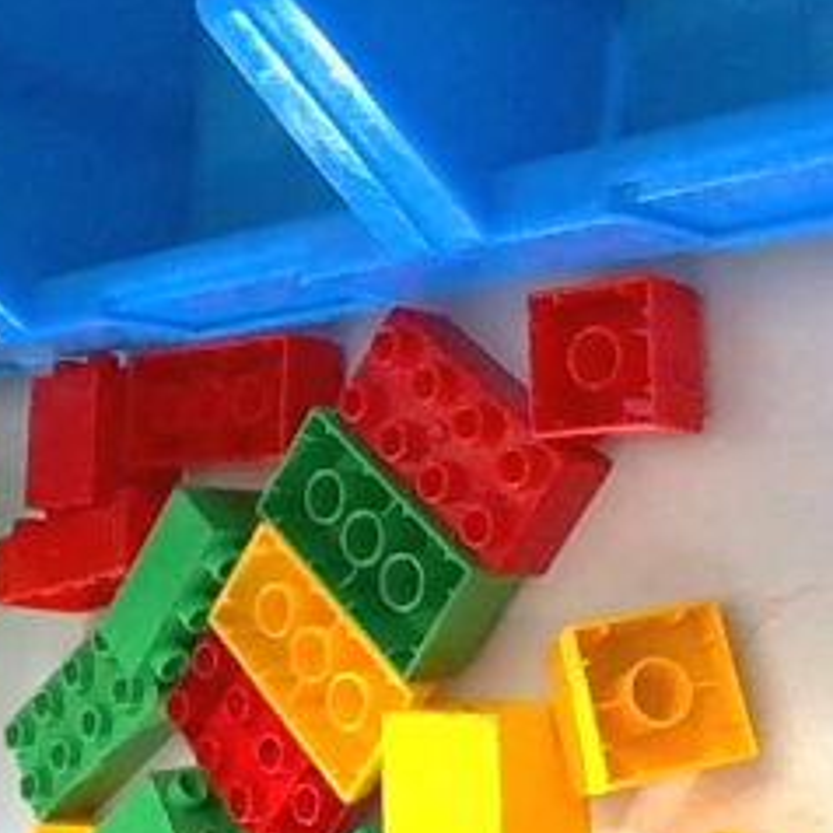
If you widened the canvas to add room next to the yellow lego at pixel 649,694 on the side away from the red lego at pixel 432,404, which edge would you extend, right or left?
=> Right.
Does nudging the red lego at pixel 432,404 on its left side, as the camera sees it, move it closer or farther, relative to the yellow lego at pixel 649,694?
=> Closer.
